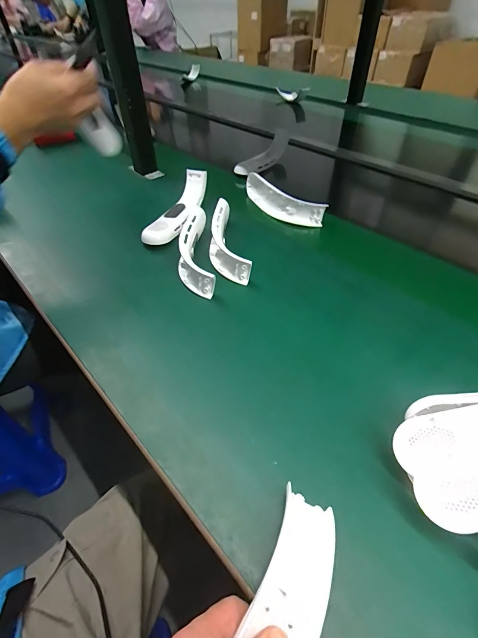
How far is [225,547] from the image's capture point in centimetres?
26.4

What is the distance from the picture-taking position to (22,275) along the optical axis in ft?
1.67

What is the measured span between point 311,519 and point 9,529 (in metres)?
1.17

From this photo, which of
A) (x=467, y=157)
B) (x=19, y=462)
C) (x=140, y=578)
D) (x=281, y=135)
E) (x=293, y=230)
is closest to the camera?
(x=140, y=578)

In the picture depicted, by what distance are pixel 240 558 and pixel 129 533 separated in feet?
1.15

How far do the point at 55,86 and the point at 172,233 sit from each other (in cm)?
24.6

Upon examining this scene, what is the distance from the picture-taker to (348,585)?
0.25 meters

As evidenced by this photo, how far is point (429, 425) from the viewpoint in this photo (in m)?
0.29

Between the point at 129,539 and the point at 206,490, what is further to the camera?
the point at 129,539

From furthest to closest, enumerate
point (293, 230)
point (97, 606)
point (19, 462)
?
1. point (19, 462)
2. point (293, 230)
3. point (97, 606)

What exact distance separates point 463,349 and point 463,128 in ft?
4.87

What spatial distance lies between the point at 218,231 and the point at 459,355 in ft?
1.20

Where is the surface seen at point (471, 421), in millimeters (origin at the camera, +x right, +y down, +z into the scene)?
(200, 88, 282)

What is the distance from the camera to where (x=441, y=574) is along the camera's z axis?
25.1 cm

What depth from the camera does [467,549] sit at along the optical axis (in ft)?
0.85

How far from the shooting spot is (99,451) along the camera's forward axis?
1.11m

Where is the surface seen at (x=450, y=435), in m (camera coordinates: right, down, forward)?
(0.181, 0.100, 0.282)

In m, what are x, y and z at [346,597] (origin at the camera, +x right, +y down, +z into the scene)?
(0.080, 0.205, 0.243)

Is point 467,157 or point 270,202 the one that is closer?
point 270,202

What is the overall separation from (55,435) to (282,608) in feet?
3.57

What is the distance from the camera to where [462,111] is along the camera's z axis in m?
1.35

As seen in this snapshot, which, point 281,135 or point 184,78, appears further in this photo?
point 184,78

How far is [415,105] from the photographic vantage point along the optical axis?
1.31 metres
